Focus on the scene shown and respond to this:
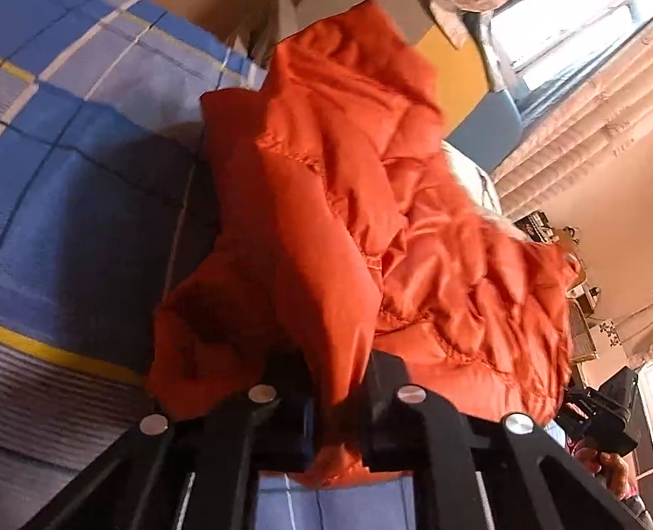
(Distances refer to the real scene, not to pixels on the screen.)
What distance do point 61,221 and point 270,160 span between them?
11.6 cm

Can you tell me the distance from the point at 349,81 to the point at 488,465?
0.154m

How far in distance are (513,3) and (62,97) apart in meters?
1.521

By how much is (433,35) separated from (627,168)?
76.52 inches

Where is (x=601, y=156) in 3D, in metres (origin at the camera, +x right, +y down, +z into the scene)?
(1.578, -0.593, 1.486)

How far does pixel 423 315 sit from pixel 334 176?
0.067m

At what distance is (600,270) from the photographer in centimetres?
244.6

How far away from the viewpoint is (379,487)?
199mm

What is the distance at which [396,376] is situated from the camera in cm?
8.9

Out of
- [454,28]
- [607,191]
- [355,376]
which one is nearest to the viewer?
[355,376]

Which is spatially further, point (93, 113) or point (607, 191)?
point (607, 191)

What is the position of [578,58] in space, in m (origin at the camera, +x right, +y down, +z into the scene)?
(1.242, -0.994, 1.167)

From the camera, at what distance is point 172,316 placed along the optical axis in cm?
13.1

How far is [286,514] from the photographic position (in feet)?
0.480

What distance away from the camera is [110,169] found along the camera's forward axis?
0.554ft

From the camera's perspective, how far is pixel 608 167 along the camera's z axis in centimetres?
173.8

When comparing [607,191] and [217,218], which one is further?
[607,191]

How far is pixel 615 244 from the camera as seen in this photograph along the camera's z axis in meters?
2.238

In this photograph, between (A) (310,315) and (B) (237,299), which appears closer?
(A) (310,315)

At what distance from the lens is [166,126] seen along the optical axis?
216 millimetres

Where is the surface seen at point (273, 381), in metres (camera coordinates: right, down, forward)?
(-0.013, 0.030, 0.085)

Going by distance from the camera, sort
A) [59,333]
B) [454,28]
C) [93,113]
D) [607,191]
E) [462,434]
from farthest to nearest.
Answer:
[607,191]
[454,28]
[93,113]
[59,333]
[462,434]

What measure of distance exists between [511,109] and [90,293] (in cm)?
156.1
